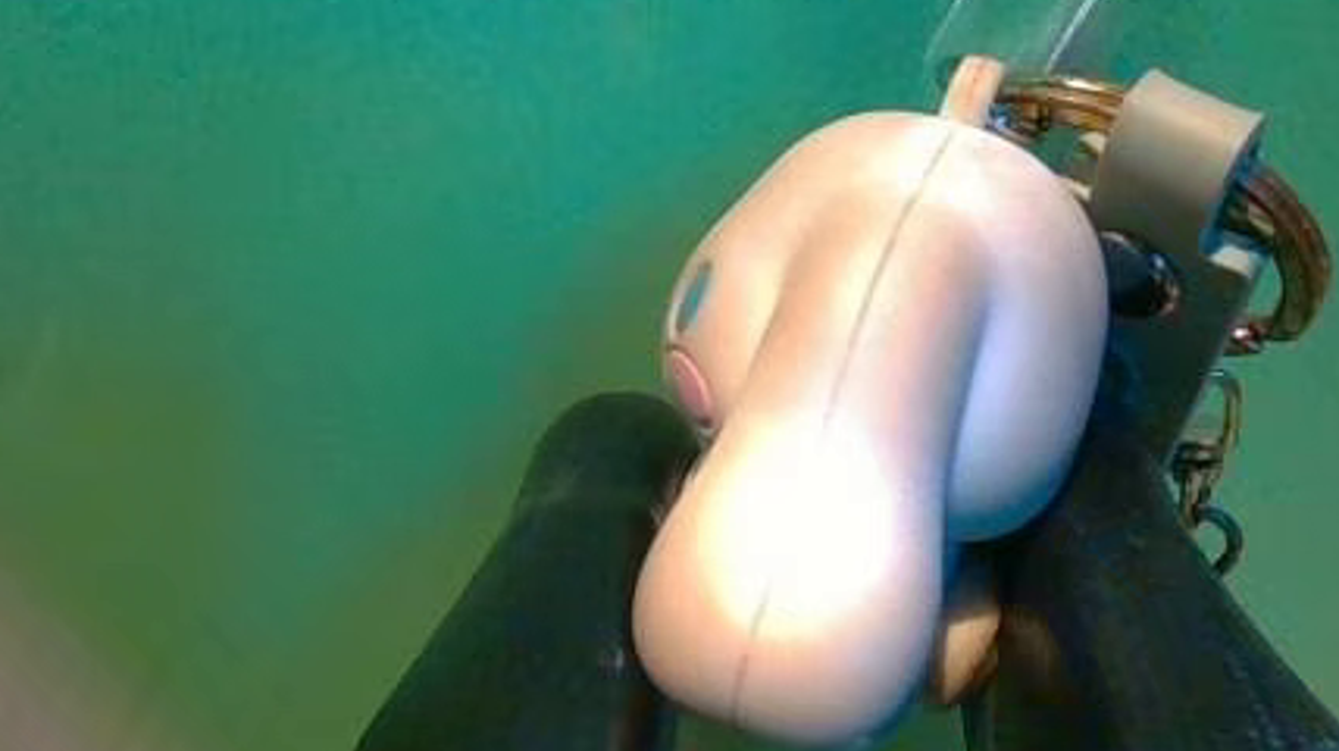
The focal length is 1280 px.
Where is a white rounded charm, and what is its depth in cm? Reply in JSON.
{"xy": [890, 320], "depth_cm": 7.2}
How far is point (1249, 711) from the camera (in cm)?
6.3
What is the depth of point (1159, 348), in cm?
9.1
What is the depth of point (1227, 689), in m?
0.064
